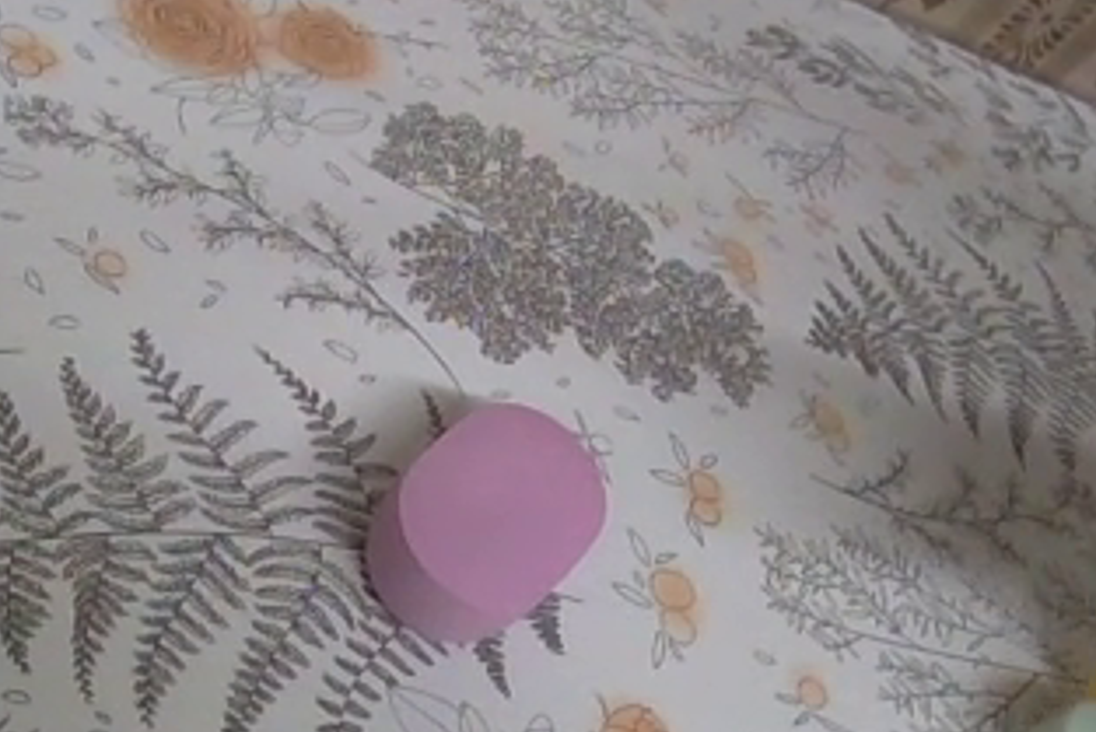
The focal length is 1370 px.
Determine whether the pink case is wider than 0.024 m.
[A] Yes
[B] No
[A]
